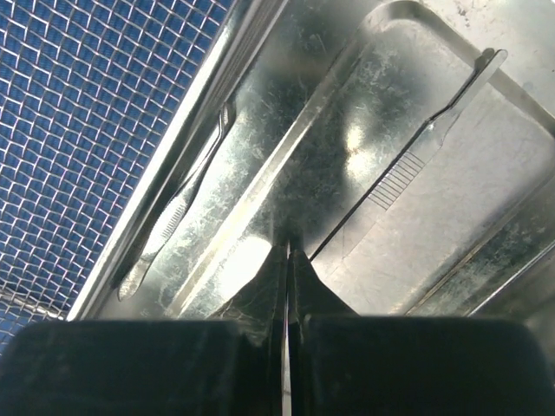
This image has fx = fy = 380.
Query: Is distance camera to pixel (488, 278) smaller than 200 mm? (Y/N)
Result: Y
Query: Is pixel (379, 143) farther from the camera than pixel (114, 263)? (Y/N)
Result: N
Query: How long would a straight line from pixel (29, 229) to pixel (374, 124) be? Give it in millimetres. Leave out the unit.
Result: 142
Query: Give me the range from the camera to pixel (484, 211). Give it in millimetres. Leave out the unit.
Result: 144
